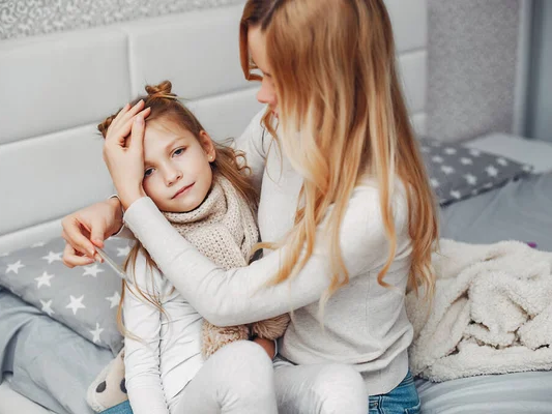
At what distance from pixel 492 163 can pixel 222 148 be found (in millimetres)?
1279

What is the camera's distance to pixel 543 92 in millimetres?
3115

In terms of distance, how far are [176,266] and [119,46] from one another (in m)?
0.92

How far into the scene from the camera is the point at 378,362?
49.5 inches

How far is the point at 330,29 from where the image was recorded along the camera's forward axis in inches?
42.2

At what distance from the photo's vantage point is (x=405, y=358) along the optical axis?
4.37ft

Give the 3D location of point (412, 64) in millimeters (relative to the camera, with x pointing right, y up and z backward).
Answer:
(478, 498, -2533)

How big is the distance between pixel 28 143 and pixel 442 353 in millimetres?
1097

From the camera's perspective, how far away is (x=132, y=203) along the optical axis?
1.17 meters

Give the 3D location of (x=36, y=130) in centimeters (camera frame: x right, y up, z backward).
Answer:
(-59, 19, -179)

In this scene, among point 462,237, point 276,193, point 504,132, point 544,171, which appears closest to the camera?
point 276,193

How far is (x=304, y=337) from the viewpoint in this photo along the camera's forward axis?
1288mm

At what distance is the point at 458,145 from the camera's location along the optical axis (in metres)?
2.52

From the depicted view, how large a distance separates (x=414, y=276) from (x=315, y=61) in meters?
0.48

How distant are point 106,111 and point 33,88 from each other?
0.21 metres

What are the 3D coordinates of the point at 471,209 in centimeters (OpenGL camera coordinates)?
(60, -1, -222)

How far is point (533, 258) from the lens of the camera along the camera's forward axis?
155cm

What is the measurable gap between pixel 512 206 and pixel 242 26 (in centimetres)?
137

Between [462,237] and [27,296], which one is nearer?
[27,296]

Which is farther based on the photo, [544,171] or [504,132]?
[504,132]

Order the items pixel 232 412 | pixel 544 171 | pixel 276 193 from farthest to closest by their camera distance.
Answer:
pixel 544 171 → pixel 276 193 → pixel 232 412

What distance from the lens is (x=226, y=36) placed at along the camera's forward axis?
2073 millimetres

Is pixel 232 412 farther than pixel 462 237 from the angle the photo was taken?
No
